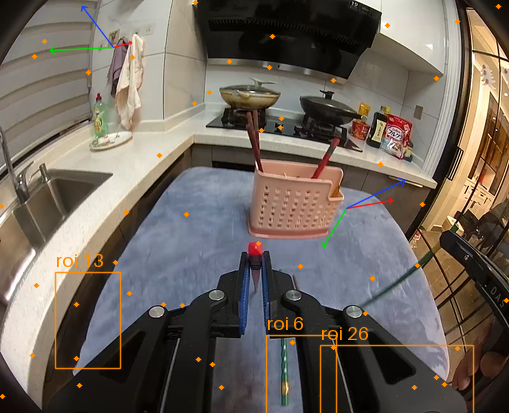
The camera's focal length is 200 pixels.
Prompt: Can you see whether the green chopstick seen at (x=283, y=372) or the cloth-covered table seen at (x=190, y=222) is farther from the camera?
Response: Checking the green chopstick seen at (x=283, y=372) against the cloth-covered table seen at (x=190, y=222), the farther from the camera turns out to be the cloth-covered table.

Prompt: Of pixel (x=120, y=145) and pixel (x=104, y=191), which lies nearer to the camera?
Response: Looking at pixel (x=120, y=145) and pixel (x=104, y=191), what sits nearer the lens is pixel (x=104, y=191).

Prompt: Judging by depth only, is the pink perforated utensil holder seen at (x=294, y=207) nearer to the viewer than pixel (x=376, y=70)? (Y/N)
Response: Y

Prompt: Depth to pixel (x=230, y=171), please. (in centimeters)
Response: Relative to the camera, pixel (x=230, y=171) sits at a depth of 62.3 centimetres.

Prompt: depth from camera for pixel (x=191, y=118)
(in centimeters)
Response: In this image, the depth of pixel (x=191, y=118) is roughly 97.0 centimetres.

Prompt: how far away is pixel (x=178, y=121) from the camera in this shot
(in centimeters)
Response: The z-distance from the camera to pixel (x=178, y=121) is 84.2 centimetres.

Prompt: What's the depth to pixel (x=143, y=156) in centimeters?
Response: The distance between the lens and pixel (x=143, y=156) is 52.9 centimetres.

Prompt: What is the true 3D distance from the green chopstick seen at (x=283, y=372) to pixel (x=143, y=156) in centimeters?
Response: Going straight from the green chopstick seen at (x=283, y=372) to pixel (x=143, y=156) covers 64.2 centimetres.

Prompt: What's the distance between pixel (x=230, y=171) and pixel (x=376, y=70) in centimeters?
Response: The real-world distance between pixel (x=230, y=171) and pixel (x=376, y=70) is approximately 129.5 centimetres.

